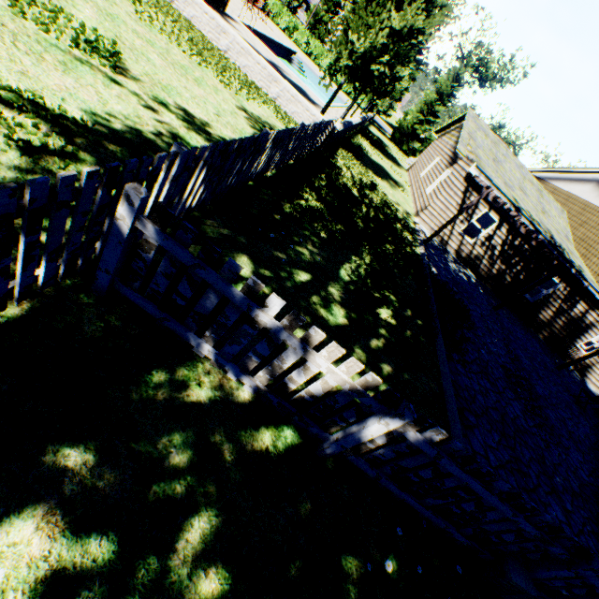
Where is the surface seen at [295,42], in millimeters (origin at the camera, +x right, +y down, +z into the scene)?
(-522, -31846, 37125)

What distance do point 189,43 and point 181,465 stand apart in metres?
12.2

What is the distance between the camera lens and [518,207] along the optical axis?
14.5 m

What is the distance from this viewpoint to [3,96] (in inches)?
146

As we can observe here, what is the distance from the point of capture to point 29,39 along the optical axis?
473cm

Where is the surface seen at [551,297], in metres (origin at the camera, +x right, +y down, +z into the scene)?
(13.73, -0.13, 16.30)

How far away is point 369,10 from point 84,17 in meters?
9.41

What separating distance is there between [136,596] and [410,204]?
19116 mm

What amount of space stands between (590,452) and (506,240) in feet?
32.3

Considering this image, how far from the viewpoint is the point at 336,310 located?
18.1ft

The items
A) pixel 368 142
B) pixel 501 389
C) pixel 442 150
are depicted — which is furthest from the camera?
pixel 368 142

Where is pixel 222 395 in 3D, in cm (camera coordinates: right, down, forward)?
(-80, 100, 312)

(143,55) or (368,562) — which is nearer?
(368,562)

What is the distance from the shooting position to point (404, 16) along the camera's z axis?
10266 millimetres

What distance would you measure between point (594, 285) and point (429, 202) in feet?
31.4

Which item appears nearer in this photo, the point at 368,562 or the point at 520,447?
the point at 368,562

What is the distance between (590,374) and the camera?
18078 millimetres

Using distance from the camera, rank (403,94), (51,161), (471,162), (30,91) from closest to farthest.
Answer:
(51,161) < (30,91) < (471,162) < (403,94)

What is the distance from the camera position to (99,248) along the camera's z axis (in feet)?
9.61

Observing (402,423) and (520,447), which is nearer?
(402,423)

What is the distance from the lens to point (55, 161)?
3592 millimetres

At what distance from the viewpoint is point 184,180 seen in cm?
355

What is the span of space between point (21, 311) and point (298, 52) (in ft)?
132
